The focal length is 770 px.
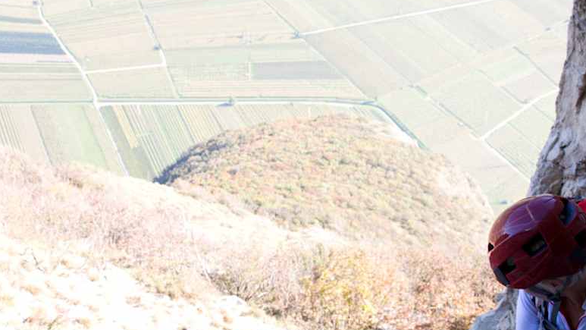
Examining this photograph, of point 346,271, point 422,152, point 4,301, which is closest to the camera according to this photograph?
point 4,301

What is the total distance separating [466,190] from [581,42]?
32021 millimetres

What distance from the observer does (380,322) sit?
16.4 meters

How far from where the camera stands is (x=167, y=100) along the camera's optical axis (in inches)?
2102

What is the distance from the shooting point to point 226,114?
51504 millimetres

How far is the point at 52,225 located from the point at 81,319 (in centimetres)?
622

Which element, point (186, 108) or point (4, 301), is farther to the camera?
point (186, 108)

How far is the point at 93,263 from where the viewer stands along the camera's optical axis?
646 inches

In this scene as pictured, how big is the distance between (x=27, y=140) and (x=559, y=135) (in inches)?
1584

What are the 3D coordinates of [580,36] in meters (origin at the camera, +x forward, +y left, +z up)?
(8.22, -3.07, 1.36)

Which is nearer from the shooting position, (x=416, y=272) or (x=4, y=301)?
(x=4, y=301)

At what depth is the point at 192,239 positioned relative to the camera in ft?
66.8

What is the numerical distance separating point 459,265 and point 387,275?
9.76 feet

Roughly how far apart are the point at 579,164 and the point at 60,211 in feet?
49.7

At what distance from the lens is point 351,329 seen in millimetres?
16062

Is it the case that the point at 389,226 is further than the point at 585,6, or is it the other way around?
the point at 389,226

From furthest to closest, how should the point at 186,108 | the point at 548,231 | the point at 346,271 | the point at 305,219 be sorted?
the point at 186,108 → the point at 305,219 → the point at 346,271 → the point at 548,231

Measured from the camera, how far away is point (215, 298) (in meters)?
16.6

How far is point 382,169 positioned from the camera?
125 feet

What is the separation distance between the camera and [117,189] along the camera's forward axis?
84.7ft

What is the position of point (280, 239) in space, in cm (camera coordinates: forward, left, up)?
(2340, 38, -227)

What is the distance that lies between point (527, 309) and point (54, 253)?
13962 mm

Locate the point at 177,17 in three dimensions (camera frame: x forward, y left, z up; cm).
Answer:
(6724, 983, 1251)
